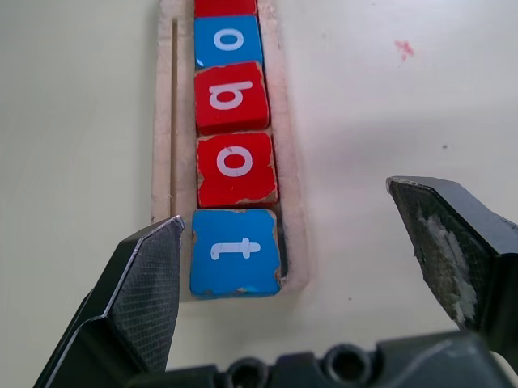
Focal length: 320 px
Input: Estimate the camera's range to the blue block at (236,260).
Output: 4.4 inches.
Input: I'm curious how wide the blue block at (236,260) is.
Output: 1.2 inches.
